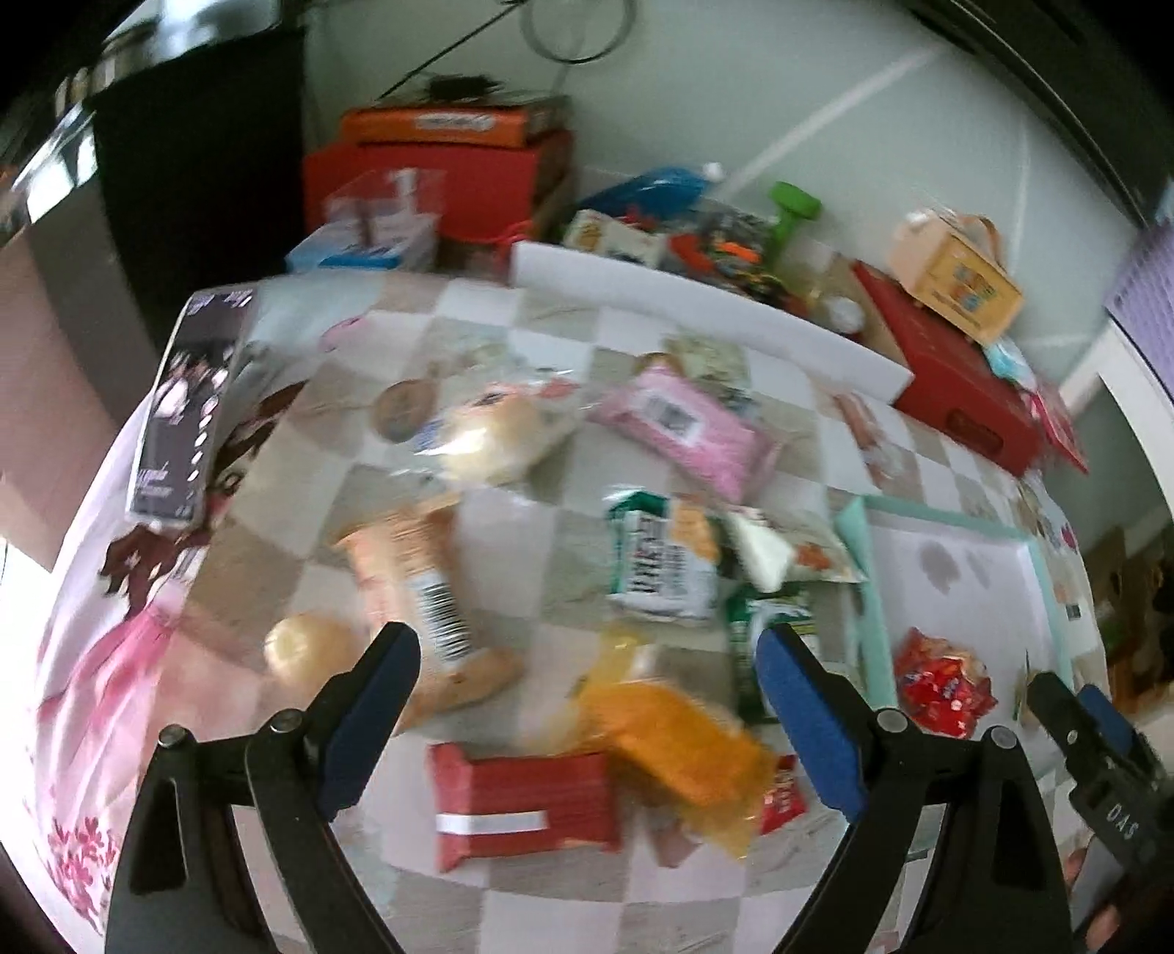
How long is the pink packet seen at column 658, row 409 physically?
10.9 cm.
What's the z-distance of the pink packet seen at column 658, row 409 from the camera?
25.9 cm.
